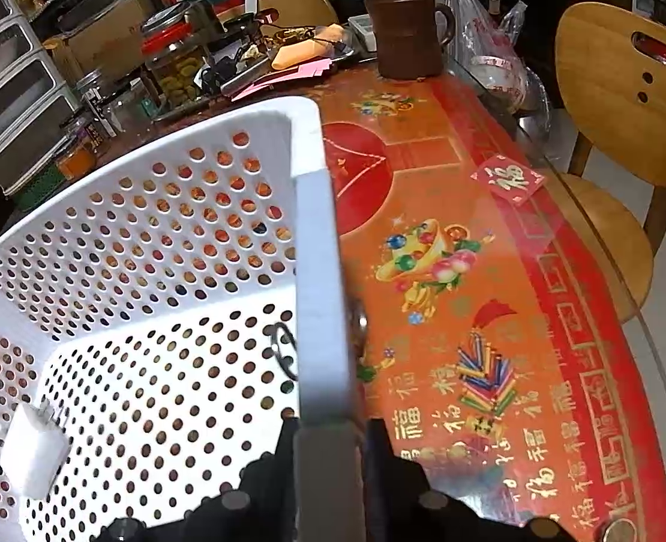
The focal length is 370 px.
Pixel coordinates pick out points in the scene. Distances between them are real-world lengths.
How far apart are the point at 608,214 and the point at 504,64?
0.410 metres

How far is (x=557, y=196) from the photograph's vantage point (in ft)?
0.833

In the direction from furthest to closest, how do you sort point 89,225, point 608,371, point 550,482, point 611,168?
1. point 611,168
2. point 89,225
3. point 608,371
4. point 550,482

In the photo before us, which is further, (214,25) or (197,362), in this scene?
(214,25)

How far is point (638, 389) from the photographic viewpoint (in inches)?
5.92

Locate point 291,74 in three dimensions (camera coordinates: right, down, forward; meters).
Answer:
(-0.057, -0.284, 0.475)

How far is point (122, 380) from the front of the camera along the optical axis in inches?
8.71

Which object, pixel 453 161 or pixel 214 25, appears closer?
pixel 453 161

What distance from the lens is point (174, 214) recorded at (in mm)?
193

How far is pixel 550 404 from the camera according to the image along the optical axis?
161mm

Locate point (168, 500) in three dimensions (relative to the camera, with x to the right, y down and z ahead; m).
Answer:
(-0.094, 0.125, 0.163)

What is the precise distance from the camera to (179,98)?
52.5 centimetres

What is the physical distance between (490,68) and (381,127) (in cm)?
43.7

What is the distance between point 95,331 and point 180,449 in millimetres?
139

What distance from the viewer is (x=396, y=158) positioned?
31.9 centimetres

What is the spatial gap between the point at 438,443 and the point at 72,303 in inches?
10.69

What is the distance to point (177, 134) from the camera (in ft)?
0.533

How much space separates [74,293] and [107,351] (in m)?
0.052

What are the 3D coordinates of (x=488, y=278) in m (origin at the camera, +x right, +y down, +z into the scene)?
(0.098, 0.002, 0.219)

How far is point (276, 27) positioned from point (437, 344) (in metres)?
0.683

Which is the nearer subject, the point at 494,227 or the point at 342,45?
the point at 494,227

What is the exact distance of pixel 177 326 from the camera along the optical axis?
241 millimetres

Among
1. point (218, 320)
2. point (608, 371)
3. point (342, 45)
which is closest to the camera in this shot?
point (608, 371)
